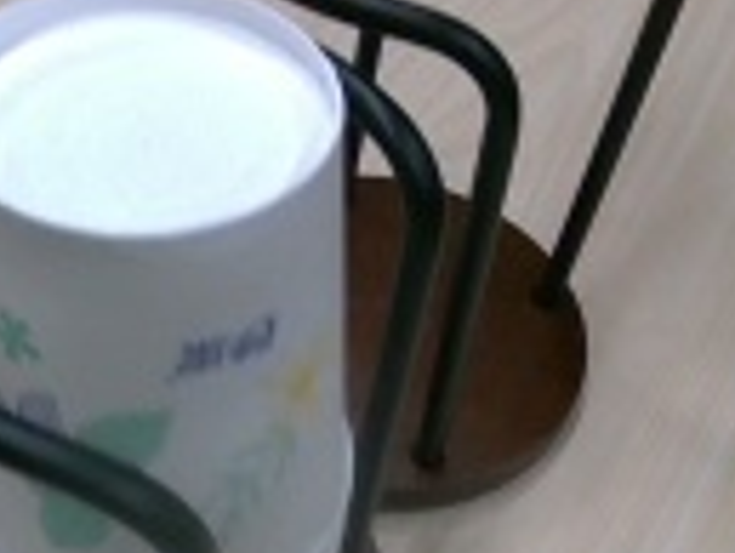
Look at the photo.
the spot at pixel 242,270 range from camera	15.5 cm.
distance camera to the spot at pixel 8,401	16.7 cm.
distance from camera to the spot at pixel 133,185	15.8 cm.
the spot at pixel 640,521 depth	30.2 cm.
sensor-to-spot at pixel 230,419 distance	17.1 cm.
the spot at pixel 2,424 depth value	13.9 cm.
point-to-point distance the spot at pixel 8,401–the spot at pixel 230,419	3.1 cm.
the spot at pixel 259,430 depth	17.7 cm.
